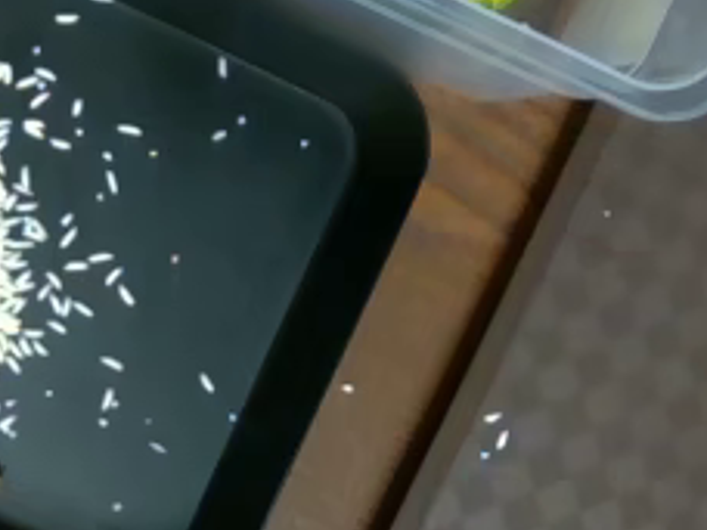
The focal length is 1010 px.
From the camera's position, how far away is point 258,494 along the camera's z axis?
29.6 cm

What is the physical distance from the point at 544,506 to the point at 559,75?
159 mm

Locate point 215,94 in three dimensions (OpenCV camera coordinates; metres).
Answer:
(-0.042, -0.051, 0.301)

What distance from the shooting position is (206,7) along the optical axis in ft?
0.949

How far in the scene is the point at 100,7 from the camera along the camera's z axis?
0.290 meters

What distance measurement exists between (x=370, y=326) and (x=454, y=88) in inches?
3.05

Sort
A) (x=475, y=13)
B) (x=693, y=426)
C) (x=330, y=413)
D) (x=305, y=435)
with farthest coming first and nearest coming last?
(x=693, y=426) > (x=330, y=413) > (x=305, y=435) > (x=475, y=13)

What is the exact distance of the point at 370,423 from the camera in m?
0.321

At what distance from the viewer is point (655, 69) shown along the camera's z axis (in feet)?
0.817

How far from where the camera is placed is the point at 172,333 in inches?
11.87

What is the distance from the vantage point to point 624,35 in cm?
27.7

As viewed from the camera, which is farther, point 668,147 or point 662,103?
point 668,147

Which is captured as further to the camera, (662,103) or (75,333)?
(75,333)

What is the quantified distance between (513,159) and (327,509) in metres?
0.126

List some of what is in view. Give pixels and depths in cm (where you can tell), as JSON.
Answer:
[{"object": "clear tub", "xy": [686, 29]}, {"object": "black tray", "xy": [283, 401], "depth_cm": 30.3}]

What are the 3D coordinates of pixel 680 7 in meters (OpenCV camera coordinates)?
(0.079, -0.063, 0.257)

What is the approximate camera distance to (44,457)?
0.294m

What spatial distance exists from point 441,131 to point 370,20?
0.248ft
